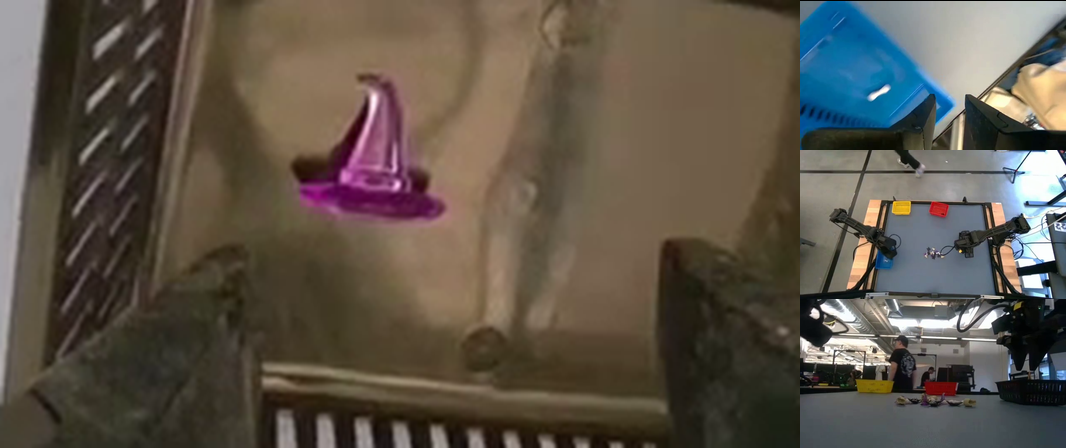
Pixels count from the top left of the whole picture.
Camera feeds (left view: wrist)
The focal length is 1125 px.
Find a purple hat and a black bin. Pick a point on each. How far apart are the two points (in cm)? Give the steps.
Purple hat: at (373, 153), depth ≈ 18.0 cm
Black bin: at (633, 232), depth ≈ 19.3 cm
Offset across the image ≈ 4.7 cm
Depth offset = 19.3 − 18.0 = 1.3 cm
Straight-line distance = √(offset across the image² + depth offset²) = √(4.7² + 1.3²) = 4.9 cm
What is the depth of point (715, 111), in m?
0.187
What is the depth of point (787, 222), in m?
0.195
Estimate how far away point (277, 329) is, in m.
0.190
